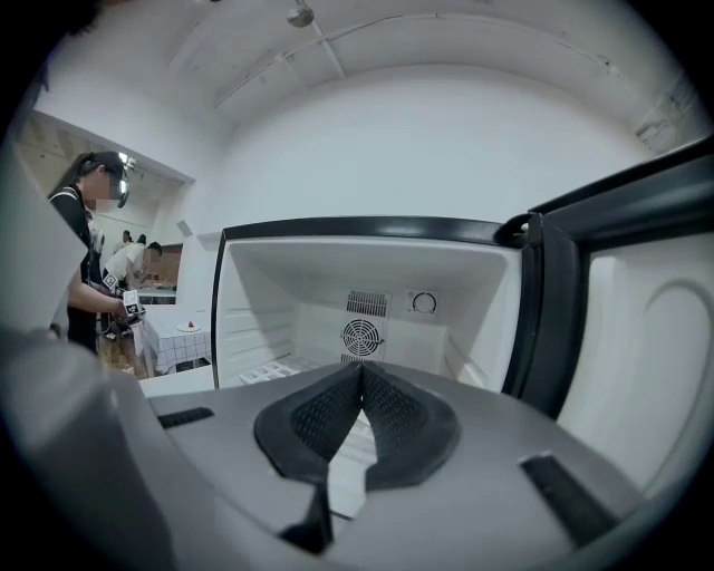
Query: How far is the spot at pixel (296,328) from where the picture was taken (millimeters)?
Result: 409
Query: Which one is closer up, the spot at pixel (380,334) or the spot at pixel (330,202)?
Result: spot at pixel (380,334)
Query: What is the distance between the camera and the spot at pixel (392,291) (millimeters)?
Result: 351
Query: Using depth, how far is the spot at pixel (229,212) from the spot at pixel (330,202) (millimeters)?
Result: 1106
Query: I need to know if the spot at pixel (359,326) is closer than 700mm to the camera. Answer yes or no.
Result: yes
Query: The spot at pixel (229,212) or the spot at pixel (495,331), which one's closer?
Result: spot at pixel (495,331)
